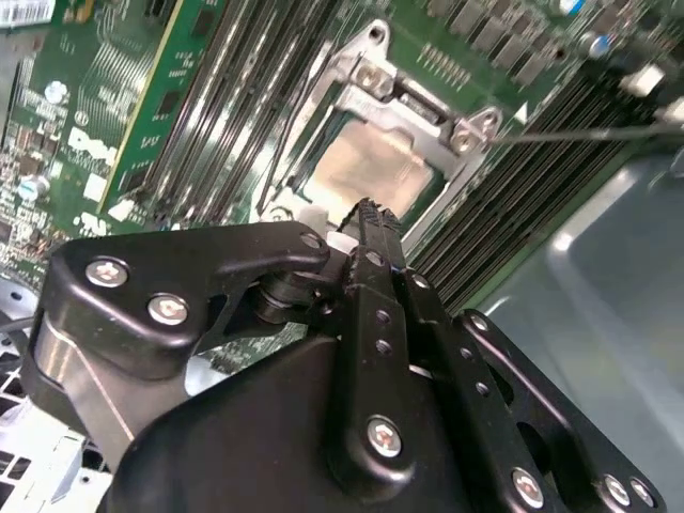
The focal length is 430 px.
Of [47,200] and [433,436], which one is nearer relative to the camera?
[433,436]

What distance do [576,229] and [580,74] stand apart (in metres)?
0.068

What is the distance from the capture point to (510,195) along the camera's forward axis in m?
0.186

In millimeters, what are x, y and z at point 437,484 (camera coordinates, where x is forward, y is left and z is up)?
(66, -15, -36)

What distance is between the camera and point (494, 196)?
187 millimetres

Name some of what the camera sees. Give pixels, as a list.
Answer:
- thin wire locking lever (589,133)

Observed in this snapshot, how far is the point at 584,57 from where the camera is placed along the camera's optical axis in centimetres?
15.6

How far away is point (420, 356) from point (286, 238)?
0.143 feet

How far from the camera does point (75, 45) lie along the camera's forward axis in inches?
6.03

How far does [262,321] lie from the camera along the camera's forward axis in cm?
10.7

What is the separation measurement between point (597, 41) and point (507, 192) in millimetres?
64

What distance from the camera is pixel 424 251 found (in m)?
0.202

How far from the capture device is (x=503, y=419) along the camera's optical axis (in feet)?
0.258

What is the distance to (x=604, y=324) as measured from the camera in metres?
0.159

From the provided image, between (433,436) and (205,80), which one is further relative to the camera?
(205,80)

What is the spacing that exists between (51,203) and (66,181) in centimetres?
1.5

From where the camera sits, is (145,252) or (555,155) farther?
(555,155)

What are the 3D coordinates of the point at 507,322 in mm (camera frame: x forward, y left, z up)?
(203, -80, -32)
